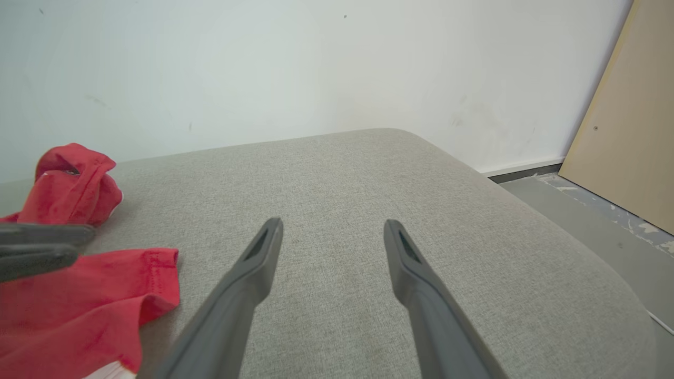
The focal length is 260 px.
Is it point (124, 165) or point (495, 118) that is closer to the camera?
point (124, 165)

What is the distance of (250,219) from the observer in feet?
0.843

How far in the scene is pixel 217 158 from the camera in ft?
1.267

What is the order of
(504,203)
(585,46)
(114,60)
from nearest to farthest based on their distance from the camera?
(504,203)
(114,60)
(585,46)

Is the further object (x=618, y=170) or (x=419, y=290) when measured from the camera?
(x=618, y=170)

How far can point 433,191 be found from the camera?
12.02 inches

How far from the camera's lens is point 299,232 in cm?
24.3

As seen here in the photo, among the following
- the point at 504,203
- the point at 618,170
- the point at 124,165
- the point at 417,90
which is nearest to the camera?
the point at 504,203

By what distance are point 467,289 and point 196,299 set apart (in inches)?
8.03

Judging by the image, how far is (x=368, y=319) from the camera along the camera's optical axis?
0.586 ft

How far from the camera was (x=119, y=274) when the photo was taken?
18.2 centimetres

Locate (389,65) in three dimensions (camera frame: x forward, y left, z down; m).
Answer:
(0.628, -0.131, -0.298)

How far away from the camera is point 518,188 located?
37.95 inches

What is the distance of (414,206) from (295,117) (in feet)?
1.435

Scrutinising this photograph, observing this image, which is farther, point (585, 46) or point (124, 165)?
point (585, 46)

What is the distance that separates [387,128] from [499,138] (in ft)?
1.851

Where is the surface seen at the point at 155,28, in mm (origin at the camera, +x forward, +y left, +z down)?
(469, 336, -299)

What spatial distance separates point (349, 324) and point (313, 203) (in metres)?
0.134

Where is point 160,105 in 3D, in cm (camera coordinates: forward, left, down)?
(53.6, 36.6, -17.5)

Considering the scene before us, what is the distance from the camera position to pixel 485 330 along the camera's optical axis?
0.566 feet

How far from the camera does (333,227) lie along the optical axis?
0.819 ft

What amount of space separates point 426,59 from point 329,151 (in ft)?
1.430

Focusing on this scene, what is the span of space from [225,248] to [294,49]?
477 mm
